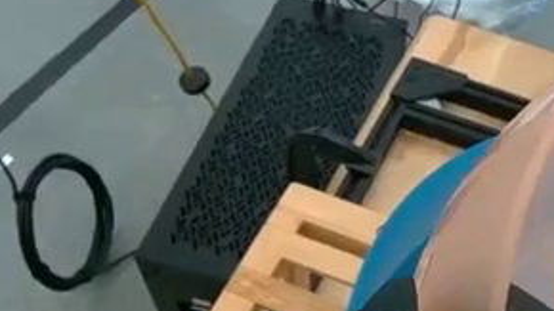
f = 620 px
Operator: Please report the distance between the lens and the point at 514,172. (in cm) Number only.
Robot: 9.6
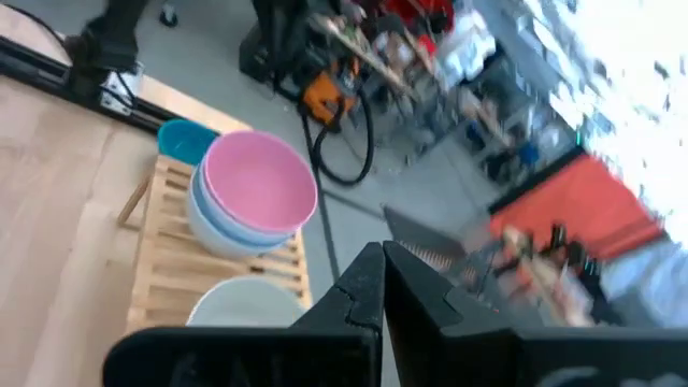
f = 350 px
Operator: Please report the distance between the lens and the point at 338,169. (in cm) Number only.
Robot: 300.8
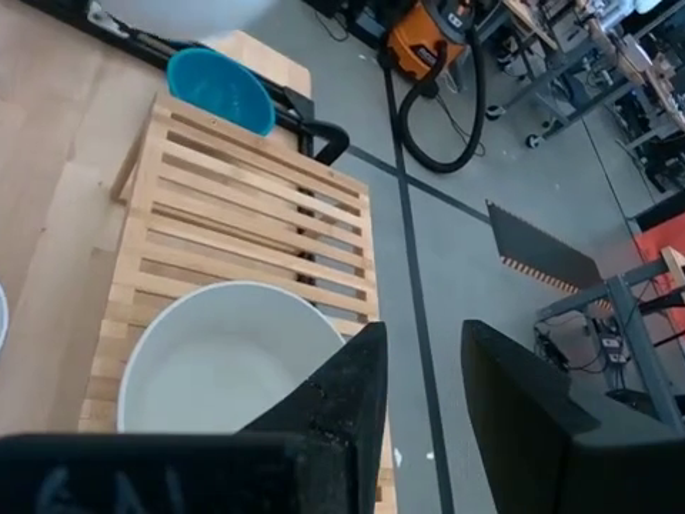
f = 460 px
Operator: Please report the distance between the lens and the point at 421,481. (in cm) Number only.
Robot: 169.2
